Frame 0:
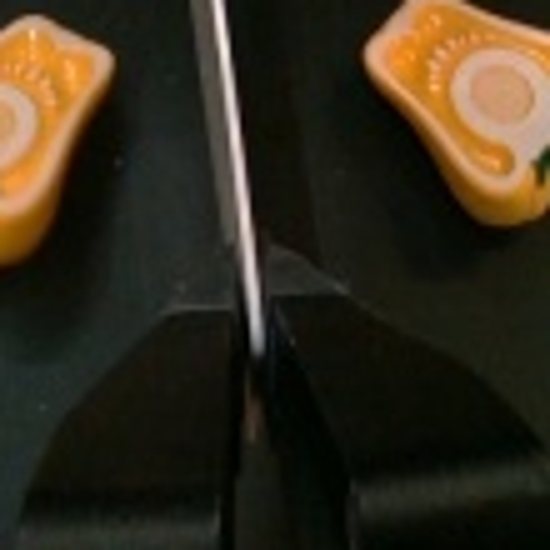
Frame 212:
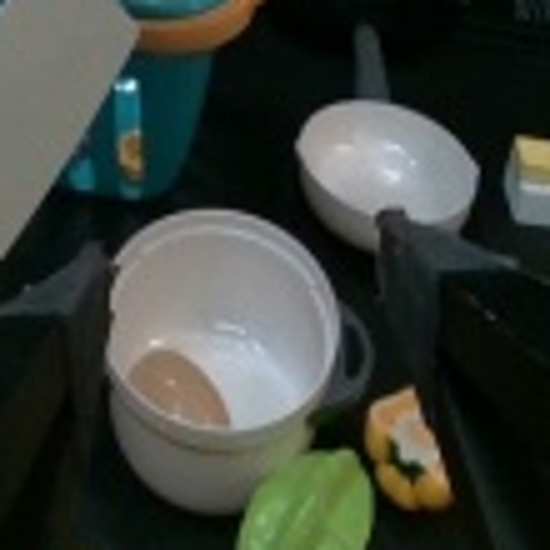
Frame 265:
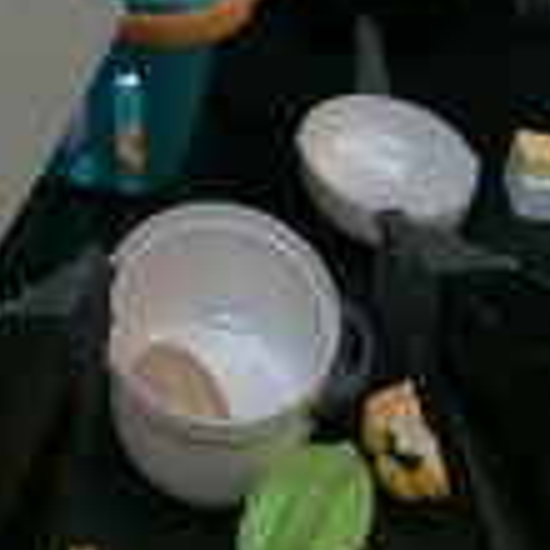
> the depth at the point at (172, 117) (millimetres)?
498 mm.
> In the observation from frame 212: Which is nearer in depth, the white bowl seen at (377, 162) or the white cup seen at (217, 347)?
The white cup.
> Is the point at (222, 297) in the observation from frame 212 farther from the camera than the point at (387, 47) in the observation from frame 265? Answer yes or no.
No.
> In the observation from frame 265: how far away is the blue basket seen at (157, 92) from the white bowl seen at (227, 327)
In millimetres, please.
117 mm.
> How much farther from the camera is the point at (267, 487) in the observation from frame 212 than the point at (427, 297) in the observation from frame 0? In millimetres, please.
122 mm.
